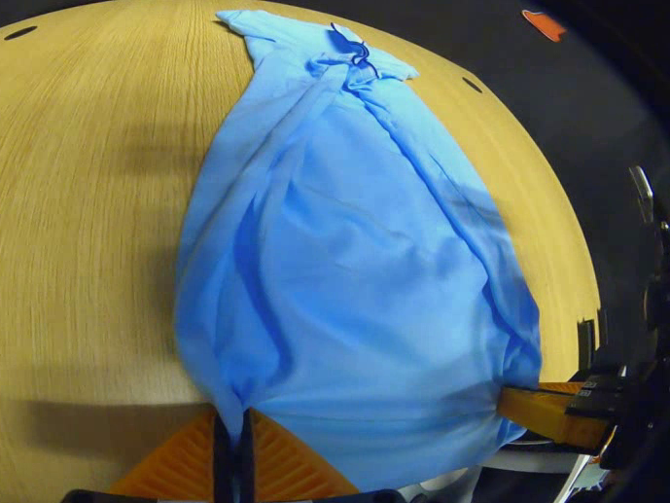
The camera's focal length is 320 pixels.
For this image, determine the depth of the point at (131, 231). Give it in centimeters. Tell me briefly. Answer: 12.2 centimetres or so.
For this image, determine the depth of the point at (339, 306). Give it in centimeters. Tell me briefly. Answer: 14.5 centimetres or so.
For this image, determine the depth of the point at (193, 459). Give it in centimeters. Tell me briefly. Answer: 7.3 centimetres or so.
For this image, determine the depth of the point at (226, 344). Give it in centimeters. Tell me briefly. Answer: 11.8 centimetres or so.
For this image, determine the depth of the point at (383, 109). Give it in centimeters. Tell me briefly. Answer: 24.2 centimetres or so.
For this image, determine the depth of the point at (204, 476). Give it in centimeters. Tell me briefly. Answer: 6.6 centimetres or so.
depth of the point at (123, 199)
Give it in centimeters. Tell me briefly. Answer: Looks like 12.6 centimetres.
